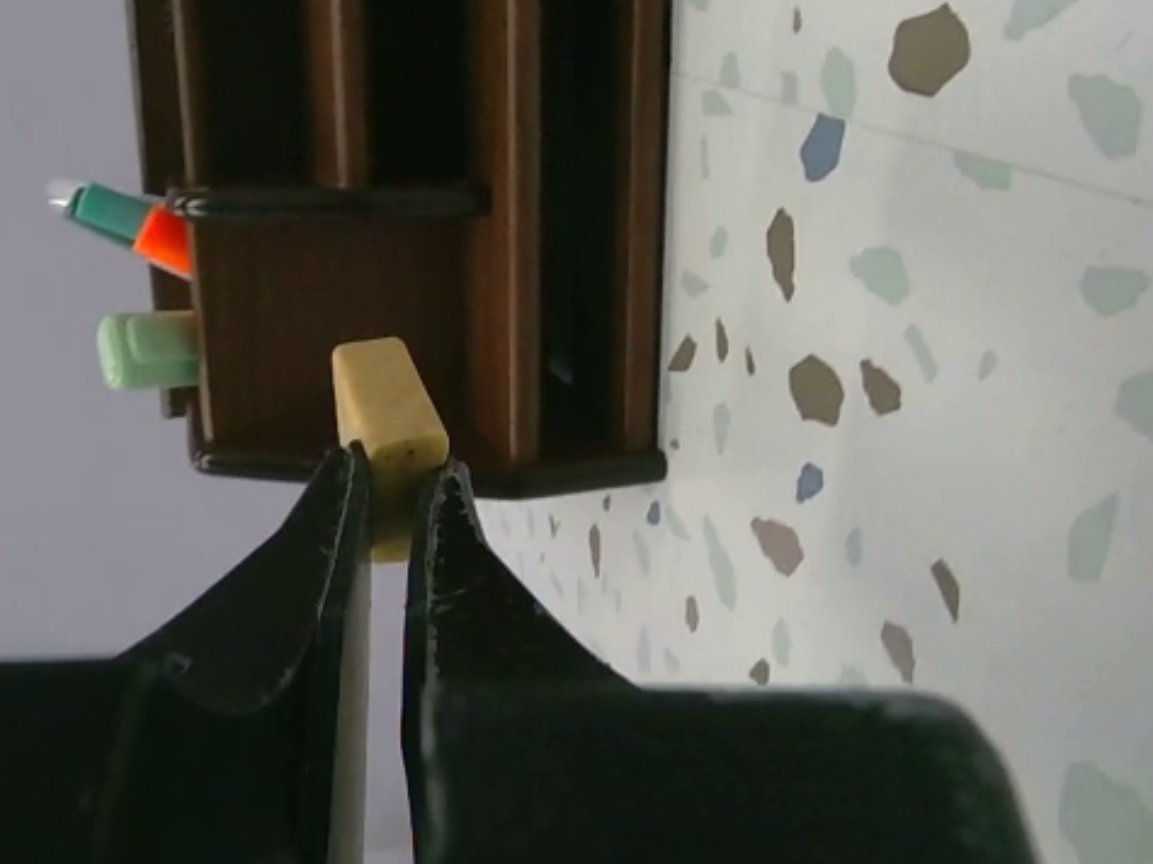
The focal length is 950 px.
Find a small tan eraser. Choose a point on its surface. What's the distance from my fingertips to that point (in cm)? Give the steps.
Where the fingertips would meet: pixel (400, 477), depth: about 14.8 cm
Small tan eraser: pixel (384, 411), depth: about 14.4 cm
Ahead = object depth - fingertip depth = 14.4 - 14.8 = -0.4 cm
Right of the fingertips: about -0.2 cm
Down from the fingertips: about -1.1 cm
Straight-line distance = sqrt(ahead^2 + right^2 + down^2) = sqrt((-0.4)^2 + (-0.2)^2 + (-1.1)^2) = 1.2 cm
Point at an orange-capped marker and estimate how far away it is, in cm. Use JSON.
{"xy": [163, 234], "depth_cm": 28.7}
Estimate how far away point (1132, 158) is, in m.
0.12
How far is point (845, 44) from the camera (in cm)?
17.7
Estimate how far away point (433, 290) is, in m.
0.29
